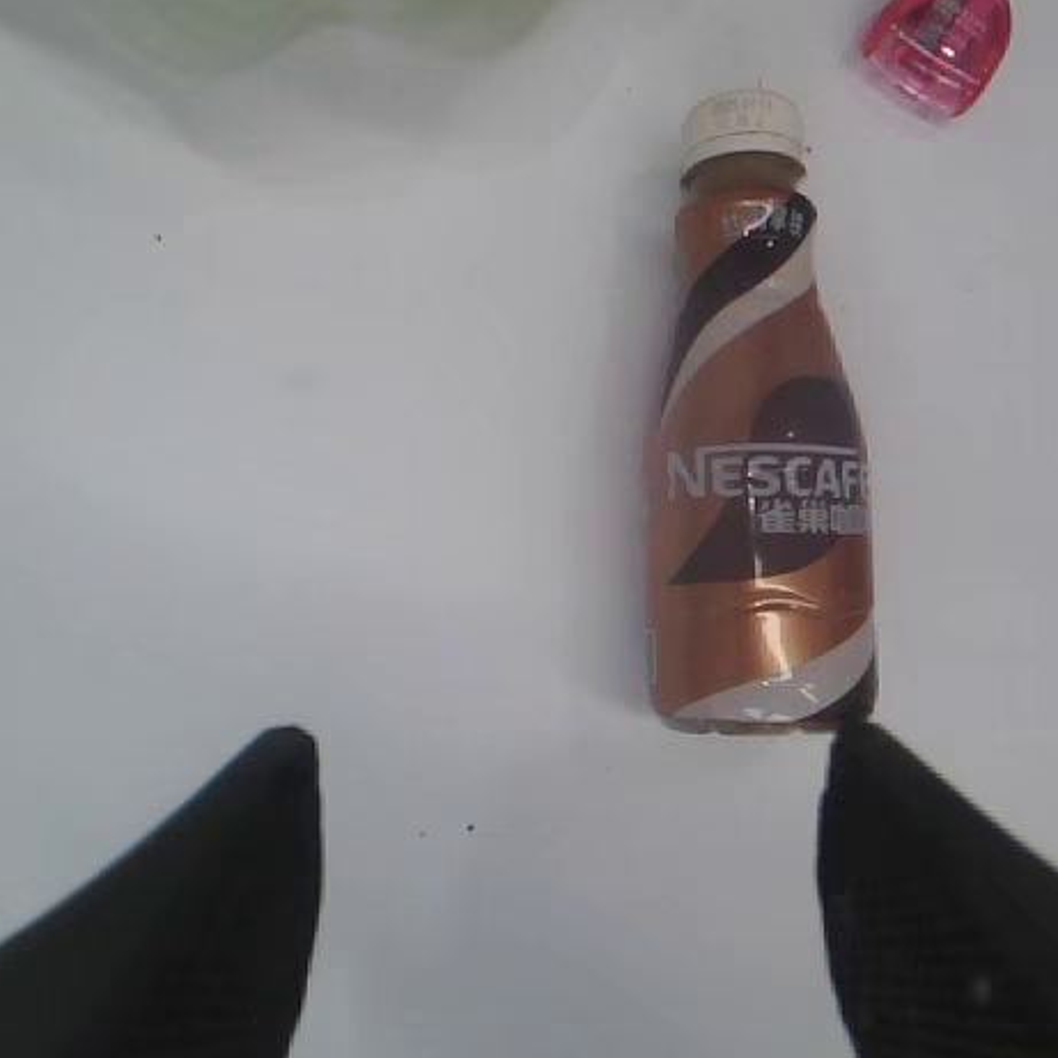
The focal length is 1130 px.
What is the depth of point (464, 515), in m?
0.311
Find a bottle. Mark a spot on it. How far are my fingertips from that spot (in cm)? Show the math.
Where the fingertips would meet: at (571, 806), depth ≈ 12.0 cm
Bottle: at (763, 639), depth ≈ 26.4 cm
Ahead = object depth − fingertip depth = 26.4 − 12.0 = 14.4 cm
Right of the fingertips ≈ 4.8 cm
Down from the fingertips ≈ -0.1 cm
Distance = √(ahead² + right² + down²) = √(14.4² + 4.8² + (-0.1)²) = 15.2 cm
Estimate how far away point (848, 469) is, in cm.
27.6
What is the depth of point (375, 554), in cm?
30.7
